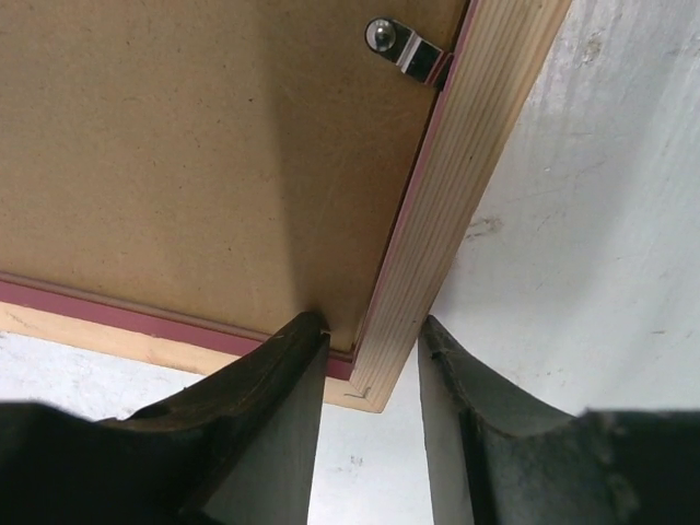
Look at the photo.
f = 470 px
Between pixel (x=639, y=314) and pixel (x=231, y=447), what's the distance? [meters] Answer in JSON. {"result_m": 0.136}
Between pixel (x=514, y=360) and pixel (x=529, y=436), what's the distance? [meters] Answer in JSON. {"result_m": 0.136}
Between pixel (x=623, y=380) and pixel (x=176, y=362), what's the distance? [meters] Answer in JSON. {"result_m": 0.157}
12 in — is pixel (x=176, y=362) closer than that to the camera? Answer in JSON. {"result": true}
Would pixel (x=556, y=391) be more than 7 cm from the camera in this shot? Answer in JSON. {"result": true}
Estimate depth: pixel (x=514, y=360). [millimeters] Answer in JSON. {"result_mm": 165}
